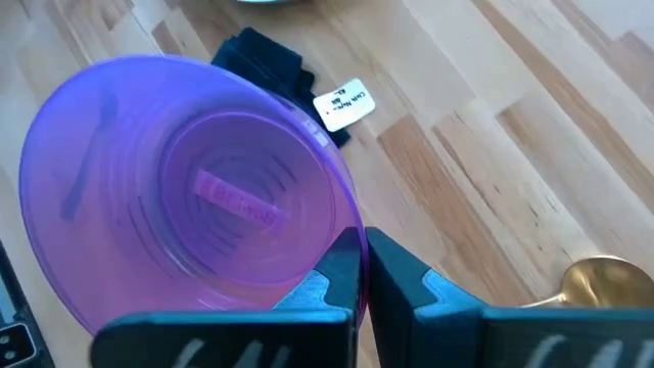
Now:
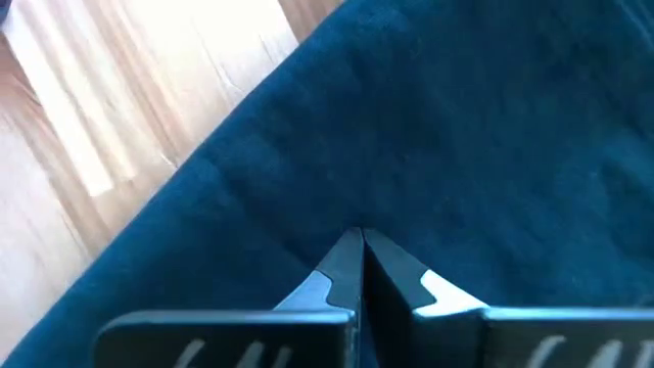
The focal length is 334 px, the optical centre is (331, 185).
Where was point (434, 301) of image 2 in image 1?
on the gripper
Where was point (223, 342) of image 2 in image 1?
on the gripper
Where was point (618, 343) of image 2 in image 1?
on the gripper
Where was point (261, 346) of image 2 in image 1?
on the gripper
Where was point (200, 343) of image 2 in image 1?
on the gripper
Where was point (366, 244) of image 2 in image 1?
on the gripper
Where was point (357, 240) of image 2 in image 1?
on the gripper
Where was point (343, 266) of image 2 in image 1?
on the gripper
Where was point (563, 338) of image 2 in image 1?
on the gripper
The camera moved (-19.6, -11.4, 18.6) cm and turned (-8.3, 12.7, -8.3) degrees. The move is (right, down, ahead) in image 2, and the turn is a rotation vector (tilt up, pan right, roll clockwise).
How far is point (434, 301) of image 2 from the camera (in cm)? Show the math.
Same point in image 1: it moves with the camera, so can't triangulate
Estimated depth ≈ 6.2 cm
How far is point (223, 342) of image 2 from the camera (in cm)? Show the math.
Same point in image 1: it moves with the camera, so can't triangulate
Estimated depth ≈ 3.6 cm
